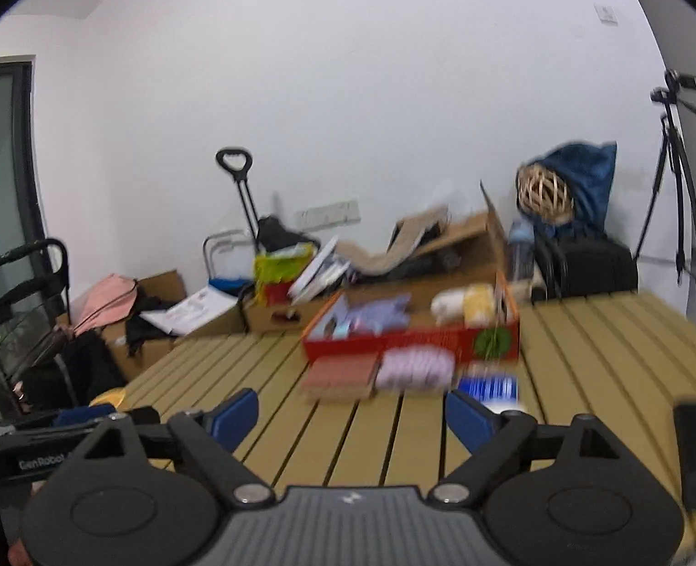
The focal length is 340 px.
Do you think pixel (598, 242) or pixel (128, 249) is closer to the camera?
I'd say pixel (598, 242).

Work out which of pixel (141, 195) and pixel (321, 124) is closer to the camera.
It looks like pixel (321, 124) is nearer.

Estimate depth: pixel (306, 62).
Maybe 1.13 m.

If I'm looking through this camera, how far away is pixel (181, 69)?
I'd estimate 1.26 m.

